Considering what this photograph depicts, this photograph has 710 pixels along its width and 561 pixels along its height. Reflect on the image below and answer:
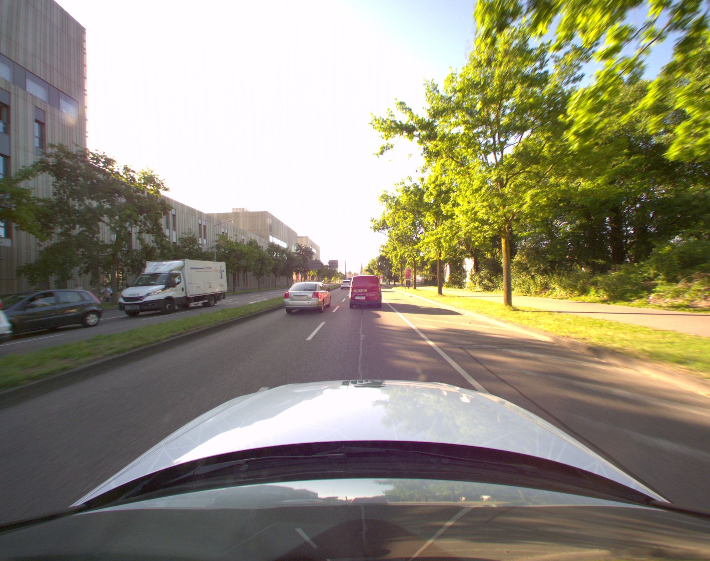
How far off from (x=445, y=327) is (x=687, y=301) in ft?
30.8

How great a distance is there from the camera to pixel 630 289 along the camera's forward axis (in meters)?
11.7

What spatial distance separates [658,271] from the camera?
1214 cm

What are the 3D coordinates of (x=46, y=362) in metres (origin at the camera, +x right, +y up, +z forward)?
(-5.03, -1.33, 4.27)

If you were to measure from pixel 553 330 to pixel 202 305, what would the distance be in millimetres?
18029

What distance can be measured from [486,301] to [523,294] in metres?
4.70

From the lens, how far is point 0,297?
543 cm

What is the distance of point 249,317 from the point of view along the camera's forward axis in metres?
10.4

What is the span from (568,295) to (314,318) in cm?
1384

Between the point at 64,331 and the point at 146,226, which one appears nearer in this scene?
the point at 64,331

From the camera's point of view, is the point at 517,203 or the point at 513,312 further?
the point at 513,312

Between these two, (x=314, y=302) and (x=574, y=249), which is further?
(x=574, y=249)

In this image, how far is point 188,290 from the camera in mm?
14911

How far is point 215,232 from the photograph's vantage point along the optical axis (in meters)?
48.8

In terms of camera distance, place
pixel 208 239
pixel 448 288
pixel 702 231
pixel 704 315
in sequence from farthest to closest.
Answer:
pixel 208 239 → pixel 448 288 → pixel 702 231 → pixel 704 315

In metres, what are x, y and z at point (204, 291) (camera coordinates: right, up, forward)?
(-9.54, -0.78, 16.33)

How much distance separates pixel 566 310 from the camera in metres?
10.2

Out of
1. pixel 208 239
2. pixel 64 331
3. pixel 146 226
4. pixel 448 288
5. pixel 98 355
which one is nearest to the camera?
pixel 98 355

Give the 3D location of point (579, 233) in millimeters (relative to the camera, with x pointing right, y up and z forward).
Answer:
(14100, 2850, 17048)

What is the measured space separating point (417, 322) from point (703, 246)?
11777 mm

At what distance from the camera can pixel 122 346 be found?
17.5 ft

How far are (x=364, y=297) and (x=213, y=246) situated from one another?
44.0 meters

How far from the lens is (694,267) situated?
35.1 ft
